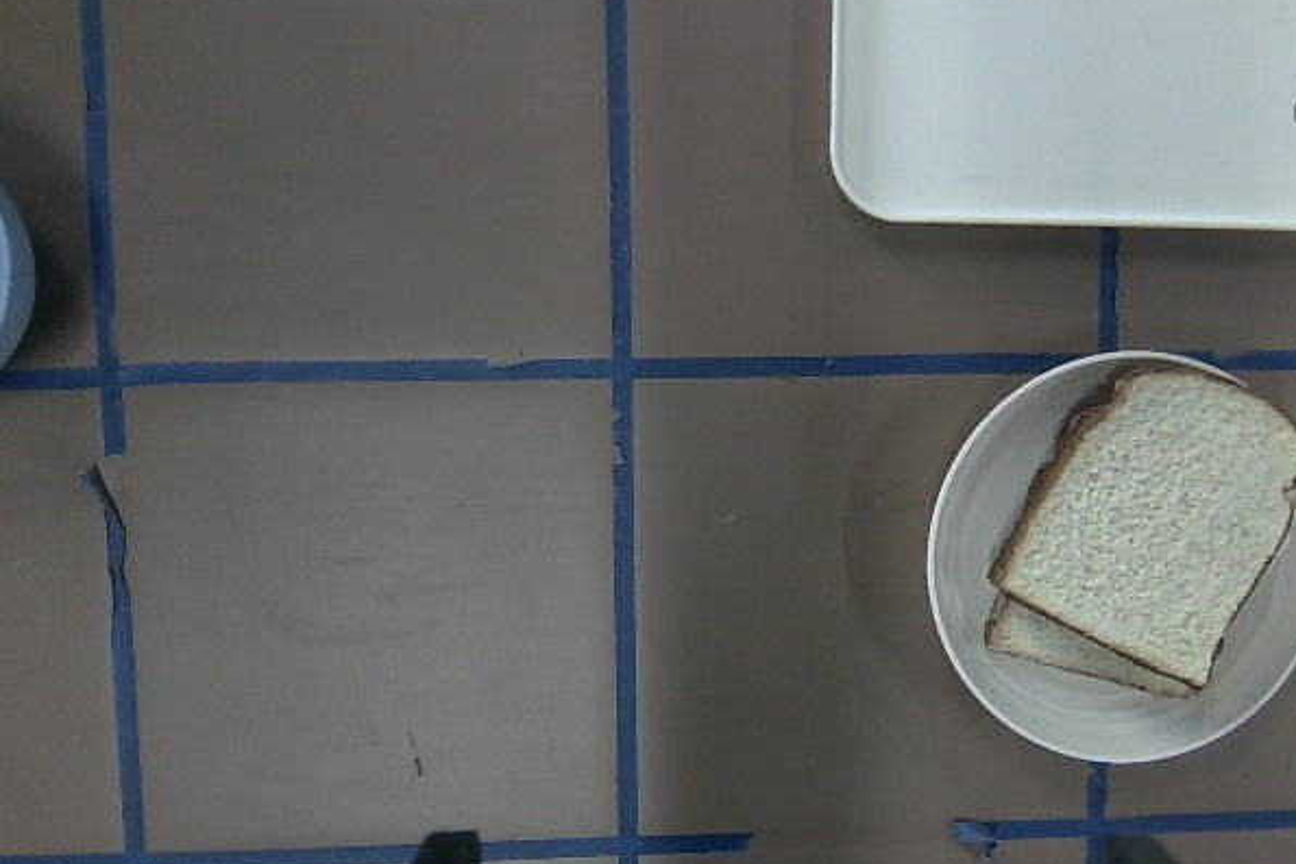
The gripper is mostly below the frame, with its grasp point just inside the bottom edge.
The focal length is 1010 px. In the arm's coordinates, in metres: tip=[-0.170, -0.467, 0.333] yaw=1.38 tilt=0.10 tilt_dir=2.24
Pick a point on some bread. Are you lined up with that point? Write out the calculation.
Bread: at (1155, 519)
Going straight down, the gripper lands at: (688, 590)
Gap right in the image ≈ 0.213 m
Gap up in the image ≈ 0.032 m
Image right, in the arm's axes = (cos(yaw), sin(yaw)) = (cos(1.38), sin(1.38)) = (0.190, 0.982)
Image up, in the arm's axes = (-sin(yaw), cos(yaw)) = (-0.982, 0.190)
Move = gap right · image right + gap up · image up = 0.213 · (0.190, 0.982) + 0.032 · (-0.982, 0.190) = (0.009, 0.215) m
Goal = tip + move = (-0.170, -0.467) + (0.009, 0.215) = (-0.161, -0.252) m
Distance to move = √(0.009² + 0.215²) = 0.215 m
Lined up (within 0.02 m)? 0.215 ≥ 0.02, so no
